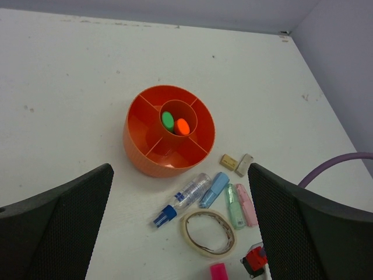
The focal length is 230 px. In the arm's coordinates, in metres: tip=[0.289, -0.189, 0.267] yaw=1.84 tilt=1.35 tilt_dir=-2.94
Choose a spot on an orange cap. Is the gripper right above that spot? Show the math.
Orange cap: pixel (182, 126)
Going straight down, the gripper lands at: (129, 230)
Gap right in the image ≈ 0.045 m
Gap up in the image ≈ 0.129 m
Image right, in the arm's axes = (cos(yaw), sin(yaw)) = (cos(1.84), sin(1.84)) = (-0.266, 0.964)
Image up, in the arm's axes = (-sin(yaw), cos(yaw)) = (-0.964, -0.266)
Move = gap right × image right + gap up × image up = 0.045 × (-0.266, 0.964) + 0.129 × (-0.964, -0.266) = (-0.136, 0.009) m
New position = tip + move = (0.289, -0.189) + (-0.136, 0.009) = (0.153, -0.180) m
Distance to move = √((-0.136)² + 0.009²) = 0.136 m
Lined up (within 0.02 m)? 0.136 ≥ 0.02, so no
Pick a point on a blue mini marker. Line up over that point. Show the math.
Blue mini marker: pixel (213, 189)
Going straight down, the gripper lands at: (129, 230)
Gap right in the image ≈ 0.147 m
Gap up in the image ≈ 0.078 m
Image right, in the arm's axes = (cos(yaw), sin(yaw)) = (cos(1.84), sin(1.84)) = (-0.266, 0.964)
Image up, in the arm's axes = (-sin(yaw), cos(yaw)) = (-0.964, -0.266)
Move = gap right × image right + gap up × image up = 0.147 × (-0.266, 0.964) + 0.078 × (-0.964, -0.266) = (-0.114, 0.121) m
New position = tip + move = (0.289, -0.189) + (-0.114, 0.121) = (0.175, -0.068) m
Distance to move = √((-0.114)² + 0.121²) = 0.166 m
Lined up before moving (within 0.02 m)? 0.166 ≥ 0.02, so no
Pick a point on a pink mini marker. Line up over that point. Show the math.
Pink mini marker: pixel (246, 204)
Going straight down, the gripper lands at: (129, 230)
Gap right in the image ≈ 0.219 m
Gap up in the image ≈ 0.057 m
Image right, in the arm's axes = (cos(yaw), sin(yaw)) = (cos(1.84), sin(1.84)) = (-0.266, 0.964)
Image up, in the arm's axes = (-sin(yaw), cos(yaw)) = (-0.964, -0.266)
Move = gap right × image right + gap up × image up = 0.219 × (-0.266, 0.964) + 0.057 × (-0.964, -0.266) = (-0.113, 0.196) m
New position = tip + move = (0.289, -0.189) + (-0.113, 0.196) = (0.176, 0.007) m
Distance to move = √((-0.113)² + 0.196²) = 0.226 m
Lined up before moving (within 0.02 m)? 0.226 ≥ 0.02, so no
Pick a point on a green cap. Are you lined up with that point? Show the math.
Green cap: pixel (167, 121)
Going straight down, the gripper lands at: (129, 230)
Gap right in the image ≈ 0.022 m
Gap up in the image ≈ 0.134 m
Image right, in the arm's axes = (cos(yaw), sin(yaw)) = (cos(1.84), sin(1.84)) = (-0.266, 0.964)
Image up, in the arm's axes = (-sin(yaw), cos(yaw)) = (-0.964, -0.266)
Move = gap right × image right + gap up × image up = 0.022 × (-0.266, 0.964) + 0.134 × (-0.964, -0.266) = (-0.135, -0.014) m
New position = tip + move = (0.289, -0.189) + (-0.135, -0.014) = (0.154, -0.203) m
Distance to move = √((-0.135)² + (-0.014)²) = 0.136 m
Lined up (within 0.02 m)? 0.136 ≥ 0.02, so no
